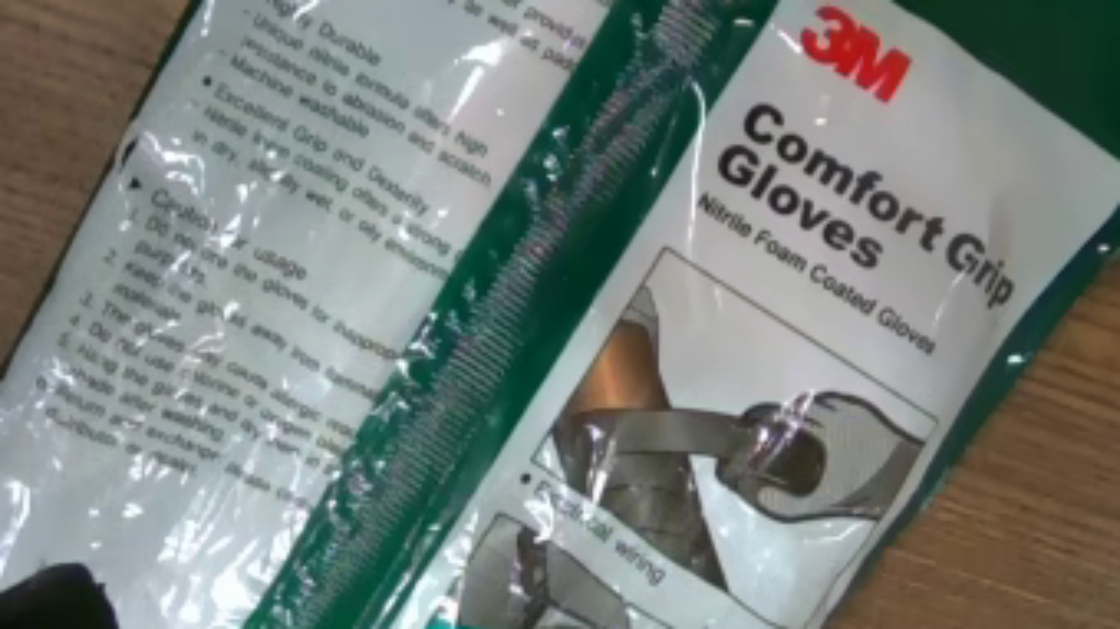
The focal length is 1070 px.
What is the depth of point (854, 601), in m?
0.18
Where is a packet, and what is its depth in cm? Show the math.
Location: (719, 31)
Opposite edges: (183, 26), (903, 520)
Apparent size = sqrt((903 - 183)^2 + (520 - 26)^2) = 873 px
Physical size: about 12.9 cm
Distance from the camera = focal length * physical size / apparent size = 1070 * 12.9 / 873 = 15.8 cm
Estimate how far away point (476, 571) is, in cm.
16.1
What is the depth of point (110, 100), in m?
0.17
